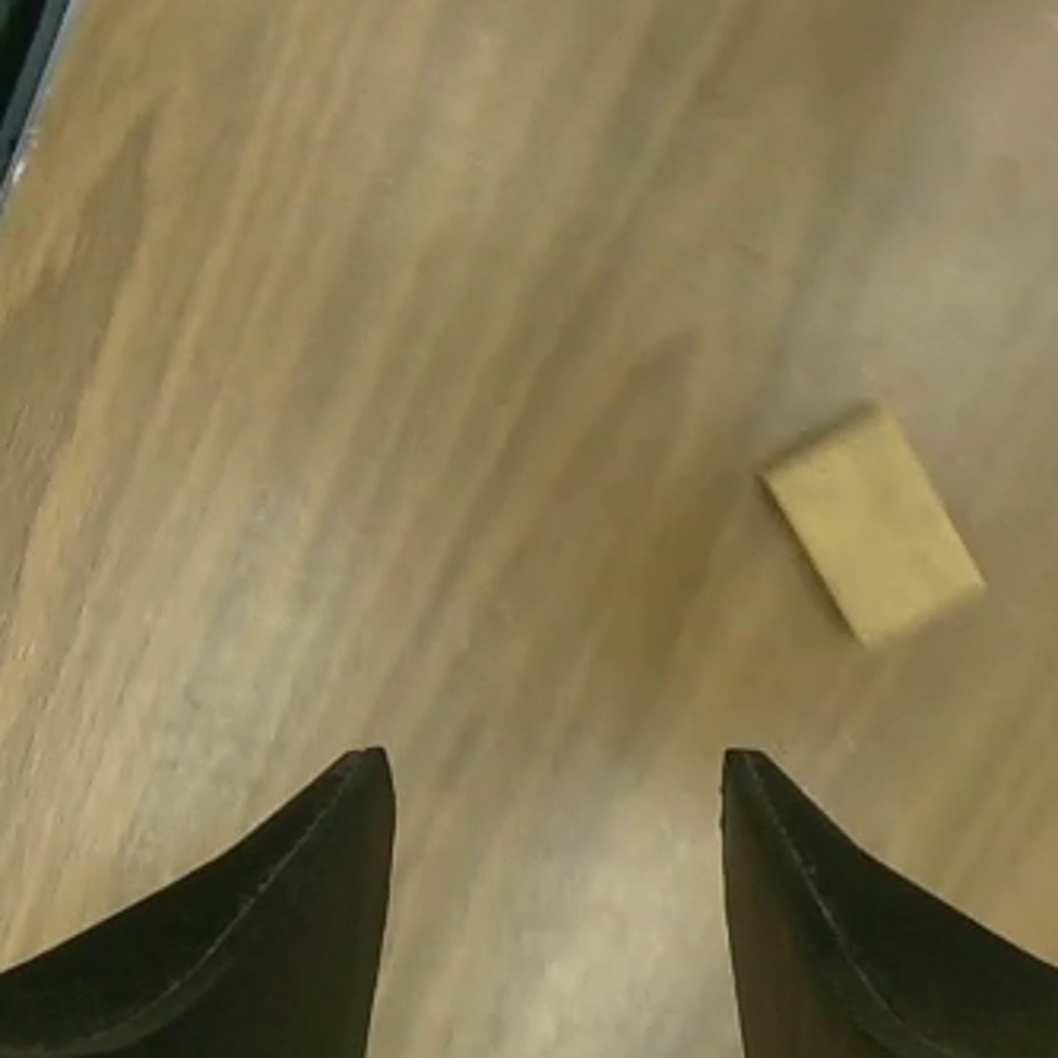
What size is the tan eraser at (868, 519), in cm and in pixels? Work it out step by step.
Real span ≈ 3.4 cm
Edge pixels: (821, 435), (925, 619)
Apparent span = √((925 − 821)² + (619 − 435)²) = 211 px
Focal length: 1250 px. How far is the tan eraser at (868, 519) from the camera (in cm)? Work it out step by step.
Distance from the camera = focal length × real span ÷ apparent span = 1250 × 3.4 ÷ 211 = 20.1 cm
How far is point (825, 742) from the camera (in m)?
0.21
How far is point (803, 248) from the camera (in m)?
0.20
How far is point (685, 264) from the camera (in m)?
0.20
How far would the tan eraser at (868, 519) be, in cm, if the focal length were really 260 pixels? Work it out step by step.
Distance from the camera = focal length × real span ÷ apparent span = 260 × 3.4 ÷ 211 = 4.2 cm
